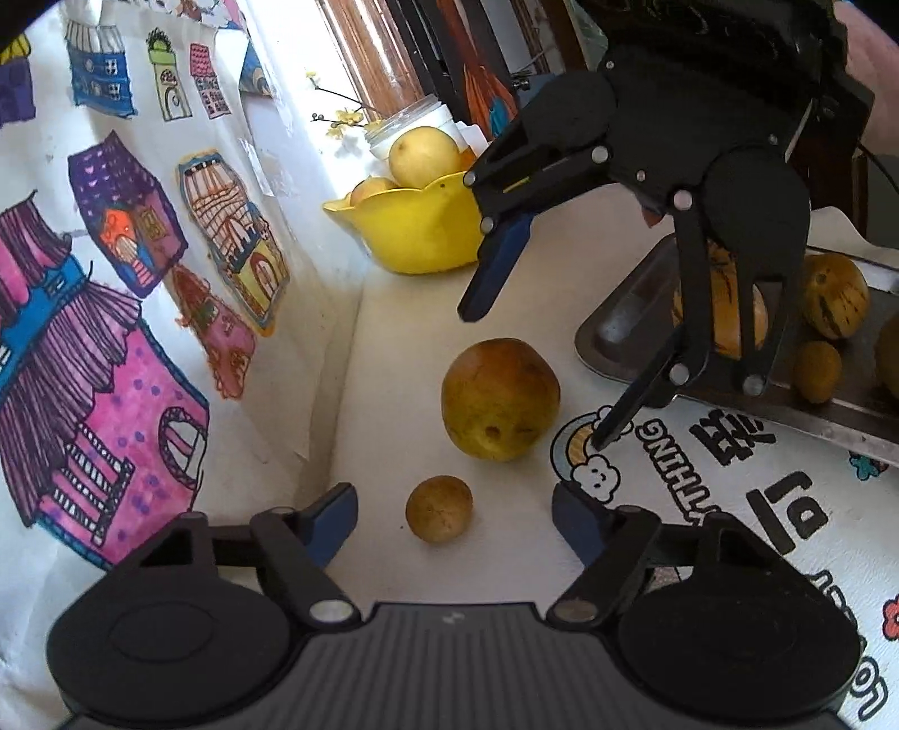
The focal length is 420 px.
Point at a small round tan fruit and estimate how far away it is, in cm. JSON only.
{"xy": [439, 509], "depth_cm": 15.7}
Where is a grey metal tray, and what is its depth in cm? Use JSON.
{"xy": [624, 331], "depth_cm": 22.9}
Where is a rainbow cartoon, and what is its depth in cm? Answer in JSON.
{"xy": [596, 478], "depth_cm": 16.6}
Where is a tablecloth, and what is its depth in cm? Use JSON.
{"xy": [394, 336], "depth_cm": 32.2}
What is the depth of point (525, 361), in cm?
16.6
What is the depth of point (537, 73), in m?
1.77
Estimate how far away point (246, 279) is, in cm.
18.7
